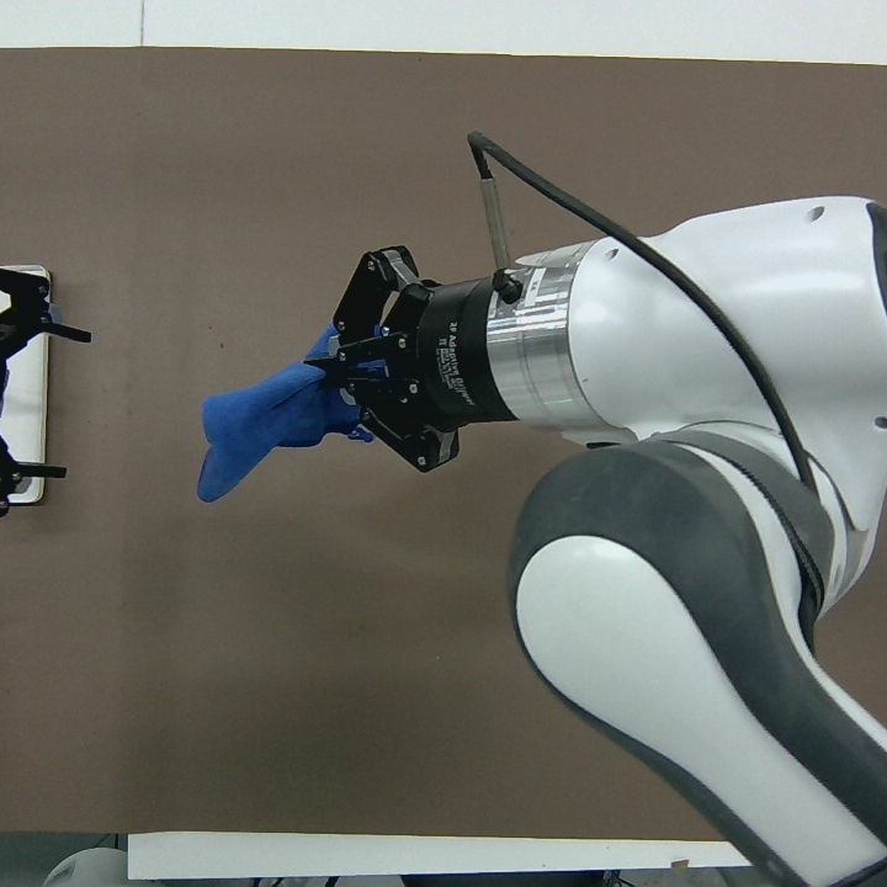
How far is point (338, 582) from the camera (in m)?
0.842
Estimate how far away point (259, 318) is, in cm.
86.4
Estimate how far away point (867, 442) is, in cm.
31.5
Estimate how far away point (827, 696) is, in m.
0.258
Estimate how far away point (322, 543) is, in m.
0.844
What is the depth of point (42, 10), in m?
0.892
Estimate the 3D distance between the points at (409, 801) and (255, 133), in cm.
69.8
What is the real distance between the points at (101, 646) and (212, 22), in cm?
65.3
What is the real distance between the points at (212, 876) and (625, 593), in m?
0.736
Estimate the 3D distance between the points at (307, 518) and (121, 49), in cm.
53.2
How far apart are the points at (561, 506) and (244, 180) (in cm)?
72.5
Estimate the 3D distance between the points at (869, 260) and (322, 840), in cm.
75.7
